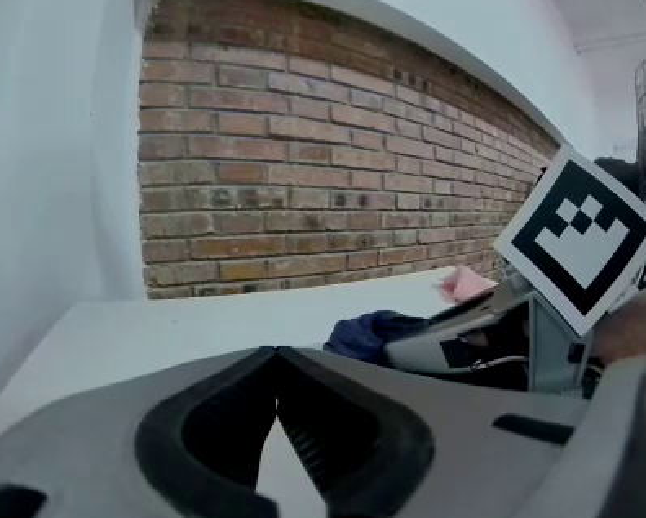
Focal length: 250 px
[request] Depth of the spot at pixel x=436, y=193 from the viewer in centimetres? Number only.
[reply] 87.0
[request] Can you see whether the spot at pixel x=214, y=87 or the spot at pixel x=331, y=216 is farther from the camera?
[reply] spot at pixel x=331, y=216
[request] Does the spot at pixel x=49, y=237 or the spot at pixel x=132, y=183 sit farther from the camera?
[reply] spot at pixel x=132, y=183
[request] What depth would a depth sensor at the camera report for the spot at pixel x=377, y=262 in centimetres? Number only.
[reply] 80.4
[request] Is the spot at pixel x=136, y=190 out past 23 cm from the camera? Yes or no?
[reply] Yes
[request] How far do you reckon the spot at pixel x=49, y=237 is from the spot at pixel x=136, y=190 in centimetres? Number only.
[reply] 23.3
